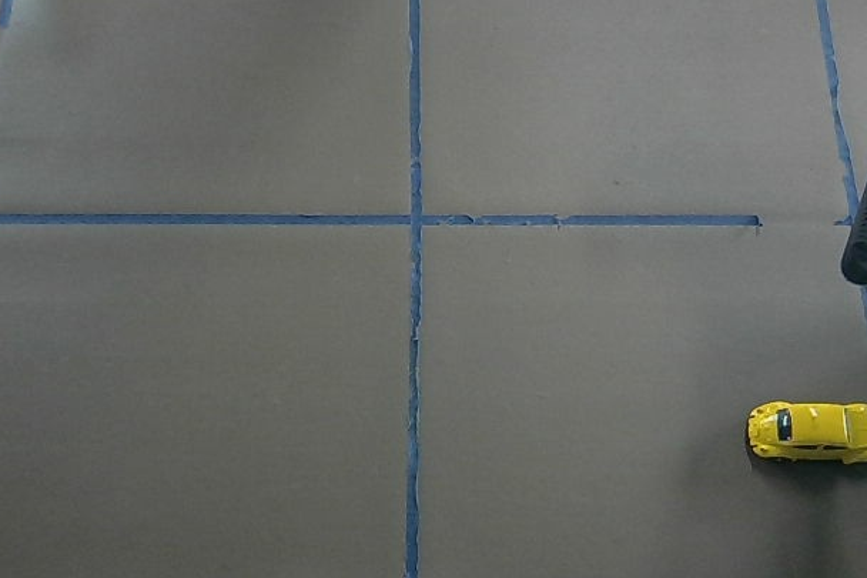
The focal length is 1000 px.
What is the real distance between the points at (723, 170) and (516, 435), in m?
0.32
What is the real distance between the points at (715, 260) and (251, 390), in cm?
42.3
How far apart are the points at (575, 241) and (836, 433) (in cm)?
27.2
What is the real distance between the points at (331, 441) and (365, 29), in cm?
41.6
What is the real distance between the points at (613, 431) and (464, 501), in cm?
13.8
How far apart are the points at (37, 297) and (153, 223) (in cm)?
11.8
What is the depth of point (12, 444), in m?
0.82
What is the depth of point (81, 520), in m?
0.80
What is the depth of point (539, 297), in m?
0.87
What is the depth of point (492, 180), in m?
0.91
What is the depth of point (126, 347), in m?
0.85
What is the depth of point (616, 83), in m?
0.95
